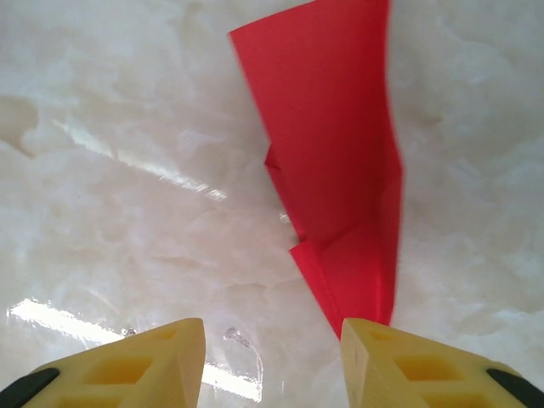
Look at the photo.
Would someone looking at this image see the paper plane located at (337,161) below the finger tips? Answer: No.
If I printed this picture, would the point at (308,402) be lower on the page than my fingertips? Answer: Yes.
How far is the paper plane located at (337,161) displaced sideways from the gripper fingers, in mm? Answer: 33 millimetres right.
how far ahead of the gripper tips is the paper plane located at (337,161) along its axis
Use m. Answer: Close to 0.096 metres.
